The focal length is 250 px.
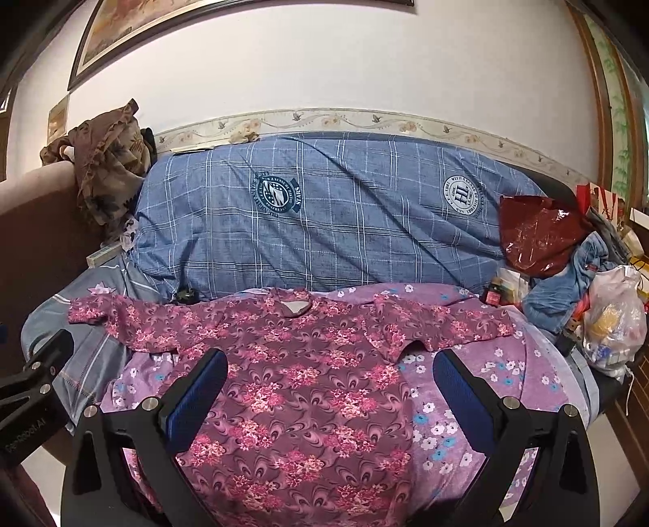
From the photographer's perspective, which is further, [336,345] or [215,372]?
[336,345]

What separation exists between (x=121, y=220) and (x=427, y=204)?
1009mm

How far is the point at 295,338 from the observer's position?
49.7 cm

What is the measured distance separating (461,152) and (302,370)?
0.78m

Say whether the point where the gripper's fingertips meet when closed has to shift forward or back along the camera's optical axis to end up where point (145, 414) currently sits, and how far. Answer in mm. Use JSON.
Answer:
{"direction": "back", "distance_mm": 74}

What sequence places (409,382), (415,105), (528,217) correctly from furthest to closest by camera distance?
(415,105)
(528,217)
(409,382)

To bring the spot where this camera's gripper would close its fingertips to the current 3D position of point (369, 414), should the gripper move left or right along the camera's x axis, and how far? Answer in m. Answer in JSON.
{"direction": "right", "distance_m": 0.061}

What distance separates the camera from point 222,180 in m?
0.62

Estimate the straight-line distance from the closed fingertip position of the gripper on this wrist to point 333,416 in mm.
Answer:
272

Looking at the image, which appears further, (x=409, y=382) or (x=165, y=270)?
(x=165, y=270)

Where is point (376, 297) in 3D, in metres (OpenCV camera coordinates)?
(0.108, 0.045, 0.559)

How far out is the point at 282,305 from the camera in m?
0.59

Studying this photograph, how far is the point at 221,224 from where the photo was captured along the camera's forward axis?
24.74 inches

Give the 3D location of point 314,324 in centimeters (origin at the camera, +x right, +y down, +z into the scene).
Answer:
(-3.1, 10.3, 53.6)

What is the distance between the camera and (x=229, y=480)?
0.784 ft

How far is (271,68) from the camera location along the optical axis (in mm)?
683

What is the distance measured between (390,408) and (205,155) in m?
0.80

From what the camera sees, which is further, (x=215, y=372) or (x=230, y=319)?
(x=230, y=319)

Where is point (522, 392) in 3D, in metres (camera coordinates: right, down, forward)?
(0.365, 0.217, 0.327)

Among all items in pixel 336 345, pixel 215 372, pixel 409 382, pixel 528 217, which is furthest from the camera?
pixel 528 217

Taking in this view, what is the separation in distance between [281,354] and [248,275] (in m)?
0.28

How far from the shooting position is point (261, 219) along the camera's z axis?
63.0 cm

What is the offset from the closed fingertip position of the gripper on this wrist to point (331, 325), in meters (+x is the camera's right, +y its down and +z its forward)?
(0.003, 0.068, 0.410)

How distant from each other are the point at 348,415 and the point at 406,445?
0.10 metres

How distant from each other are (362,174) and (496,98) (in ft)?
2.87

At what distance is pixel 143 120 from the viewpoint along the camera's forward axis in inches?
27.55

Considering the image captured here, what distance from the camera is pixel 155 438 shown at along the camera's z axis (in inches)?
1.86
